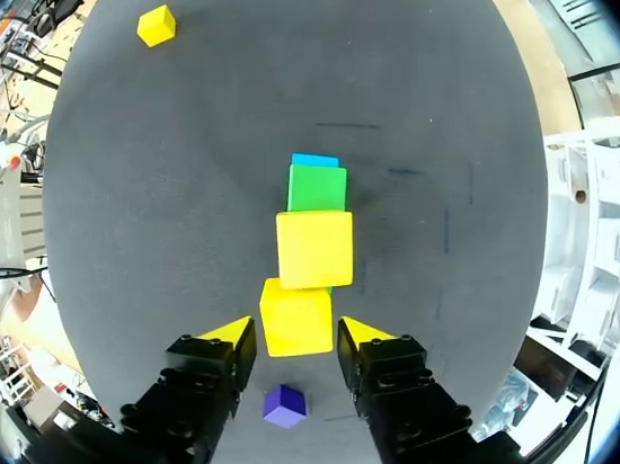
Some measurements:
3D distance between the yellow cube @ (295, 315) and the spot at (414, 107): 18.9 centimetres
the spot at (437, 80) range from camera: 17.0 centimetres
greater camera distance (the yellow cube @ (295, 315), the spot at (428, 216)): the spot at (428, 216)
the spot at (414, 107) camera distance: 17.3 centimetres
